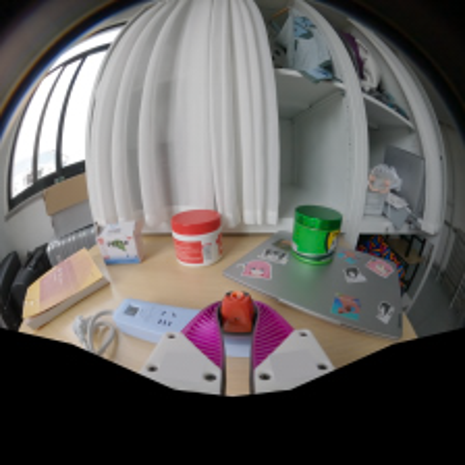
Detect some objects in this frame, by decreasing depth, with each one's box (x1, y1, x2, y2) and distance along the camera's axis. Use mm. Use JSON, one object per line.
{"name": "cardboard box", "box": [98, 222, 143, 264], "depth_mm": 319}
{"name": "white jar with red lid", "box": [172, 210, 222, 268], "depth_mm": 303}
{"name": "green jar", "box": [293, 206, 343, 264], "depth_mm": 274}
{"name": "silver laptop", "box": [224, 232, 403, 338], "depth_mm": 219}
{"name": "white power strip", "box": [112, 299, 199, 343], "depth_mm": 174}

